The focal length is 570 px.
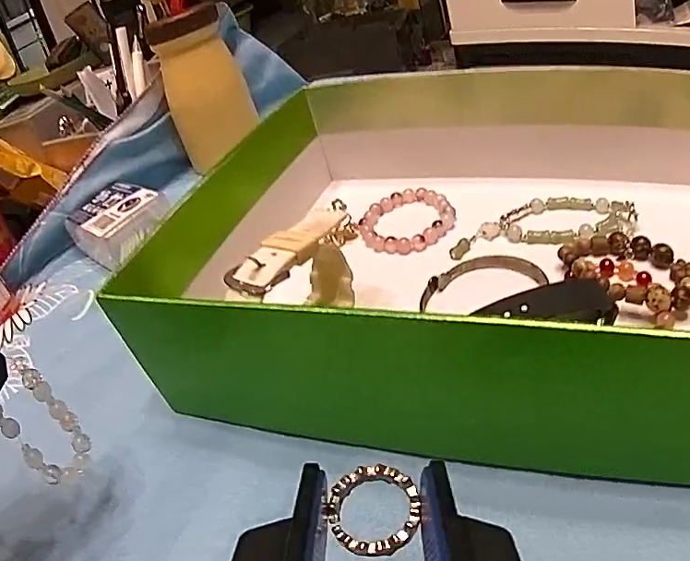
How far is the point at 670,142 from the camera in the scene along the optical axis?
275mm

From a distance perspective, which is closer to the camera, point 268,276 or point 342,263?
point 268,276

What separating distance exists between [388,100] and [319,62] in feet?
5.166

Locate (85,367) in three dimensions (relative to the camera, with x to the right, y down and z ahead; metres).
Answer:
(-0.149, 0.047, 0.299)

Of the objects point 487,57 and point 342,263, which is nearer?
point 342,263

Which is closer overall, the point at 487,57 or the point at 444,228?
the point at 444,228

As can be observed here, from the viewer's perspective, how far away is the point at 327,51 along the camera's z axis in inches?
68.62

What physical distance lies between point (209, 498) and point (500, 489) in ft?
0.369

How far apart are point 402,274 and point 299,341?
0.120 m

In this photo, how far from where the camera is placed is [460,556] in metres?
0.081

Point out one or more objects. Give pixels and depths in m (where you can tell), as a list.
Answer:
- buckle (276, 260): 0.220 m
- pale green bead strand (558, 220)
- white floor (391, 281): 0.286 m
- thin silver segmented ring-shaped bracelet (373, 510)
- brown mottled bead bracelet (641, 270)
- pink bead bracelet (406, 220)

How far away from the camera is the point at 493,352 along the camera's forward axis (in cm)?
15.0

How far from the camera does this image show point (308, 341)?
0.177 meters

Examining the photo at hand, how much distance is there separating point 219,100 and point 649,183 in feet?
1.067

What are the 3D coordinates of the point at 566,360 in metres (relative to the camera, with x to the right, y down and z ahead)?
(0.059, 0.021, 0.142)

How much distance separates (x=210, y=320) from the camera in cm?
19.0

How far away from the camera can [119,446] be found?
0.245 metres

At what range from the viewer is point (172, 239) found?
0.826 feet
